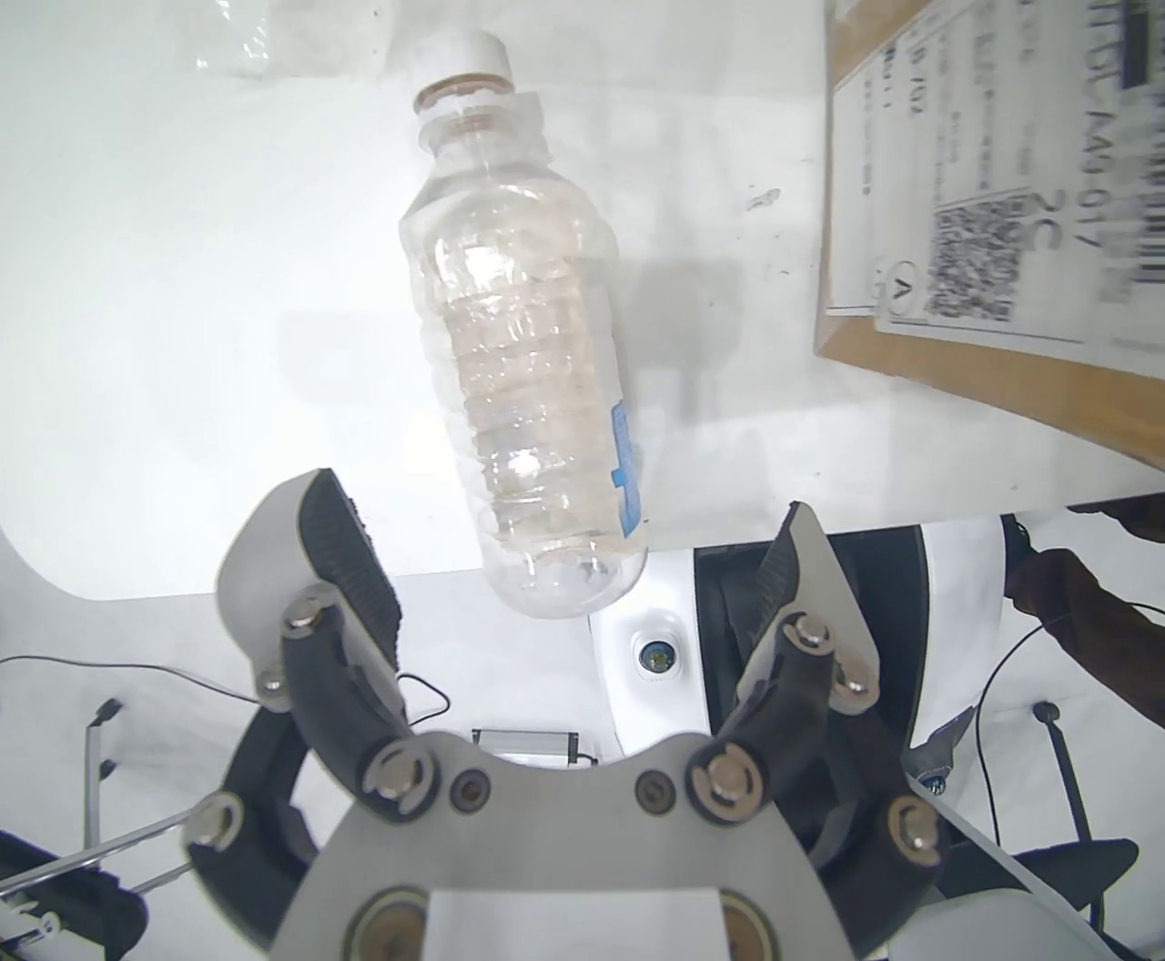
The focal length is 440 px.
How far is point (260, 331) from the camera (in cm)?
18.1
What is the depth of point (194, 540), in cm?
22.5
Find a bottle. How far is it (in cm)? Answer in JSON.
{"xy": [511, 255], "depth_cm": 11.9}
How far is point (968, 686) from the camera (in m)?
0.619
